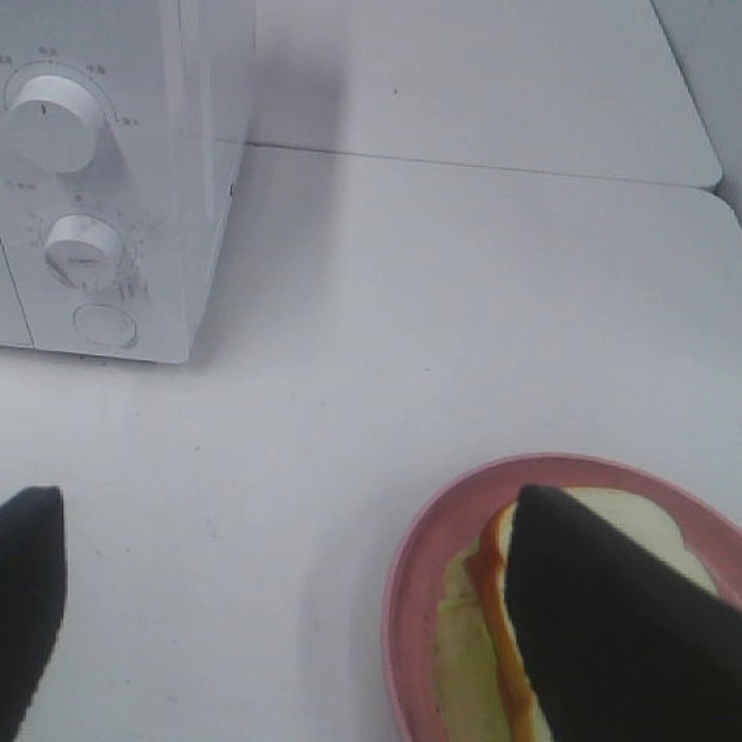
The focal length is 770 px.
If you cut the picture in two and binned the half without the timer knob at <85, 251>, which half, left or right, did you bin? Right
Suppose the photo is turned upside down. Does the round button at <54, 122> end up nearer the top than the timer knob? No
